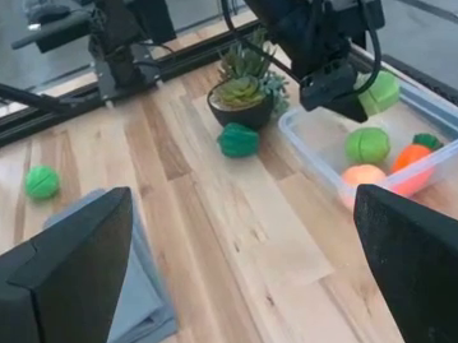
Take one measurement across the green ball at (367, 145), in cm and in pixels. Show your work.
True size ≈ 5.2 cm
Edges: (345, 145), (389, 145)
Size in the image = 389 - 345 = 44 px
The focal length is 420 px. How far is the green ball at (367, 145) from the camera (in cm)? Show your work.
Depth = focal length × true size / size in the image = 420 × 5.2 / 44 = 49.6 cm
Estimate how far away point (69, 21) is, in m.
1.119
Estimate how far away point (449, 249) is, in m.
0.071
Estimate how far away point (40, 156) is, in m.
0.746
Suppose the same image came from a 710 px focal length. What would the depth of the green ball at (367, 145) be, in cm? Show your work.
Depth = focal length × true size / size in the image = 710 × 5.2 / 44 = 83.9 cm
